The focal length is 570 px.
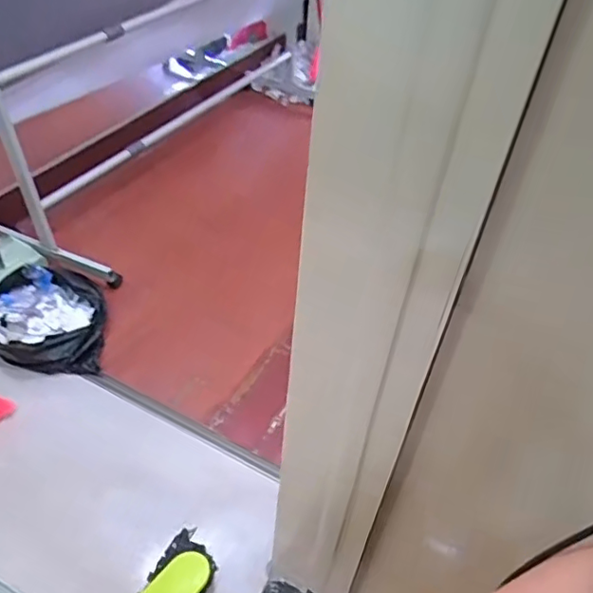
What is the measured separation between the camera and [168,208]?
5.834 ft

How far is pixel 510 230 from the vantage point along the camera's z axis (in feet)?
1.913

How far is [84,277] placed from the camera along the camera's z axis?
5.613 feet

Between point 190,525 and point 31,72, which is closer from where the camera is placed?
point 190,525

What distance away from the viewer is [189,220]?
1.783 m

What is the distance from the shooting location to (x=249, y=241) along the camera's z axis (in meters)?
1.767

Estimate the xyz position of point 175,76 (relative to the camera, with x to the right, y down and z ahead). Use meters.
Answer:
(-0.537, -0.970, 2.620)

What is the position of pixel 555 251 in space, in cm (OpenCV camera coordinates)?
(26.4, -4.4, 57.9)

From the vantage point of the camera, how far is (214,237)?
1777mm

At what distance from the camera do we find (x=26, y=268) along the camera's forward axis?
62.12 inches

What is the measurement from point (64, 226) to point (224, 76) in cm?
128.3

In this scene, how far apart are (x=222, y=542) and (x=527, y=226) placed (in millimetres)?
971

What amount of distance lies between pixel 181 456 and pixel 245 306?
1.554 ft

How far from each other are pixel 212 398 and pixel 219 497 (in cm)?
27.9

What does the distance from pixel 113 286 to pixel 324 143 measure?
130.4 cm

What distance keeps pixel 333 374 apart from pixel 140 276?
1069 millimetres

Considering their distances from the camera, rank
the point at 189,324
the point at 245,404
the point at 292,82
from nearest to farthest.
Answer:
the point at 245,404 → the point at 189,324 → the point at 292,82

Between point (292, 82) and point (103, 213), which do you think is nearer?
point (103, 213)

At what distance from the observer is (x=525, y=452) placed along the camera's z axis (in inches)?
29.86

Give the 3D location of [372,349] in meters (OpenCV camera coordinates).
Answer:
(0.103, 0.073, 0.767)

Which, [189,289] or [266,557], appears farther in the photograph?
[189,289]

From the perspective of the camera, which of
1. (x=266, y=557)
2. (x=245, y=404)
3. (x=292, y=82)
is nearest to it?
(x=266, y=557)

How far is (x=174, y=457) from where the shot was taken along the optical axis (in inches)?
55.39
